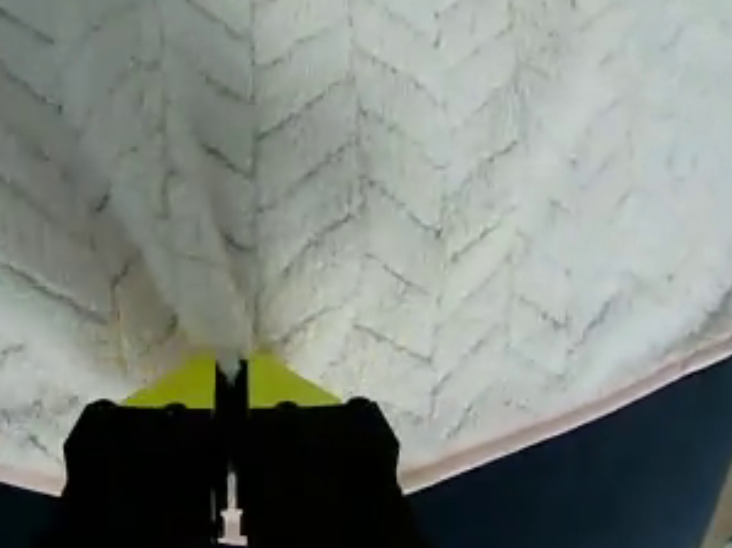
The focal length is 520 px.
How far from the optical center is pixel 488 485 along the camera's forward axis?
162mm

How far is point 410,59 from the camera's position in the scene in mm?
125

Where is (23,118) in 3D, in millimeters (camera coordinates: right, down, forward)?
(-79, -35, 97)

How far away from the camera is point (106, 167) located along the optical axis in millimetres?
102

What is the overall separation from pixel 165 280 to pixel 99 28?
0.063 m

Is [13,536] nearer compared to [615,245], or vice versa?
[13,536]

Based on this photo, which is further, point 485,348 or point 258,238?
point 485,348

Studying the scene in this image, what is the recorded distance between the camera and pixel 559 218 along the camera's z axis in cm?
14.7

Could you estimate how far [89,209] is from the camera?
10.3 centimetres

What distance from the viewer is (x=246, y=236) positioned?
0.384 ft

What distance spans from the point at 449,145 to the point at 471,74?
0.070 ft

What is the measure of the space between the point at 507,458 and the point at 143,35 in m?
0.166

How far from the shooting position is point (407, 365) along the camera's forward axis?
0.445 feet

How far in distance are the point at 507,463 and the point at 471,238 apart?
0.265 feet

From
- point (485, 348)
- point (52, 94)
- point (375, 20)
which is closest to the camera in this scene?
point (52, 94)

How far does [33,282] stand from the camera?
0.102m

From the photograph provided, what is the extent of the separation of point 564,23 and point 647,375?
127 millimetres

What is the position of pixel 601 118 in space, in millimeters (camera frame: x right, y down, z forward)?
(78, -45, 149)

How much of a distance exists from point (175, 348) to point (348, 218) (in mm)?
51

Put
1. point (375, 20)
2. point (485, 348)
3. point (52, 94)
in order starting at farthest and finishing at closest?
point (485, 348) → point (375, 20) → point (52, 94)

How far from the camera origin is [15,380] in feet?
0.338

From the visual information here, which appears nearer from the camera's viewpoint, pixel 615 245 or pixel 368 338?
pixel 368 338

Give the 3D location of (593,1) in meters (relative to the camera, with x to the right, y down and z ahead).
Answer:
(0.083, -0.085, 0.146)
